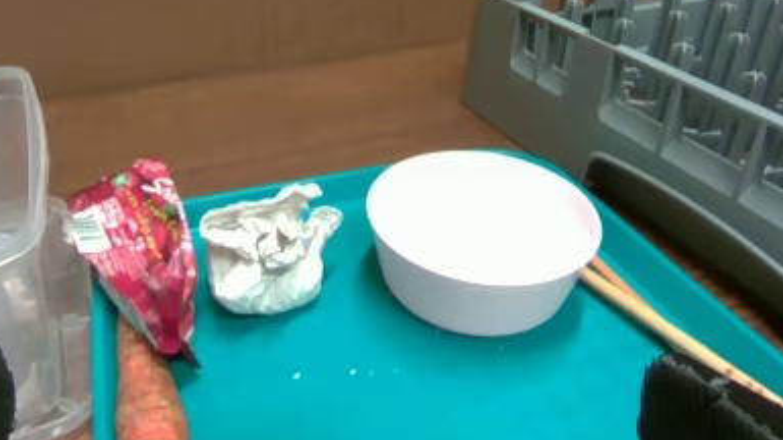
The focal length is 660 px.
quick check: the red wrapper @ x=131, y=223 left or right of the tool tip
Left
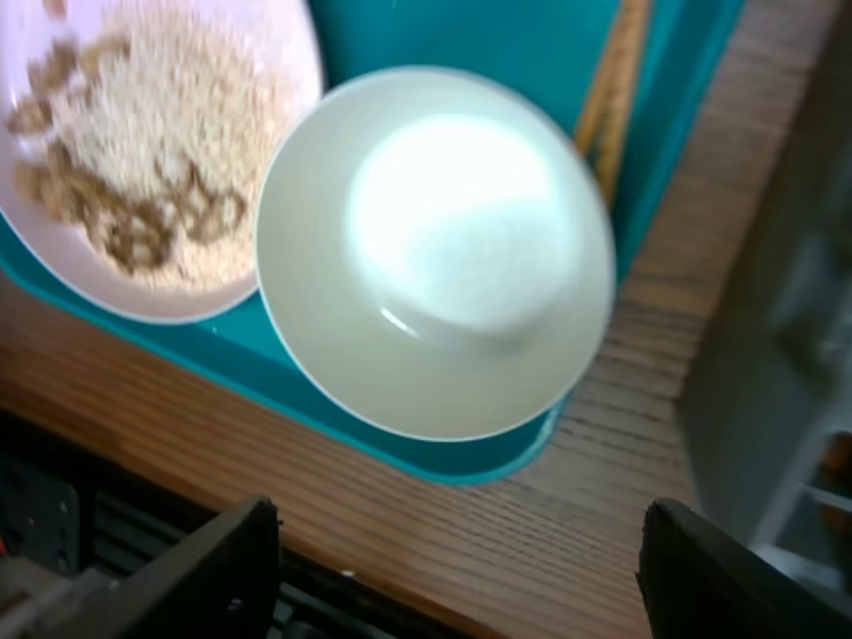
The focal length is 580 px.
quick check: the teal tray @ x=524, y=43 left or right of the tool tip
Right
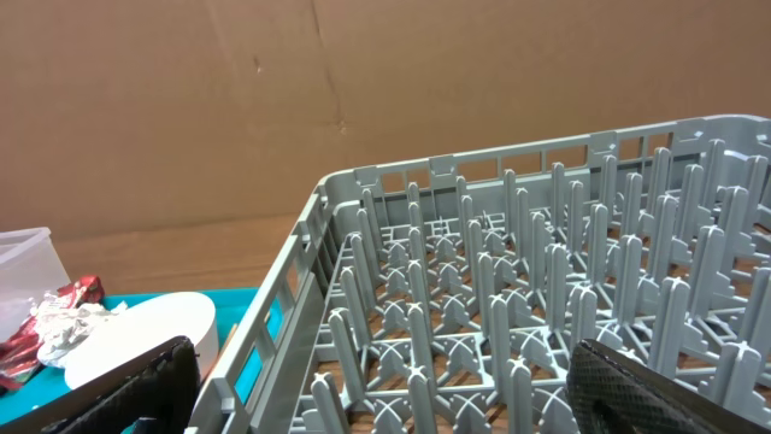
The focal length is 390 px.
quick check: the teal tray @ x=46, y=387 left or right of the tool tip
Left
